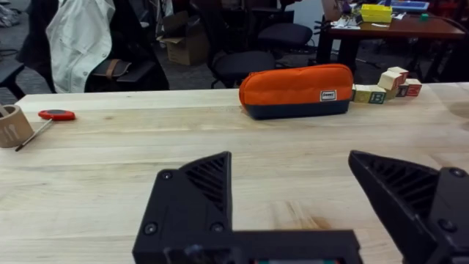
the orange pouch - width	10 centimeters.
the orange pouch long side	23 centimeters.
